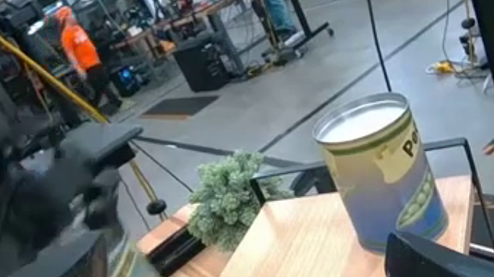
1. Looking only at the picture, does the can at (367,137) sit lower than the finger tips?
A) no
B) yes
A
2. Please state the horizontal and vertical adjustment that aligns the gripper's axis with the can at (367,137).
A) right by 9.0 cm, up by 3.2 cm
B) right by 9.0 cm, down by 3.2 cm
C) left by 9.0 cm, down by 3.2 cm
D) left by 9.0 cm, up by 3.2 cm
B
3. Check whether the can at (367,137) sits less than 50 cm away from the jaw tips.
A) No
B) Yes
B
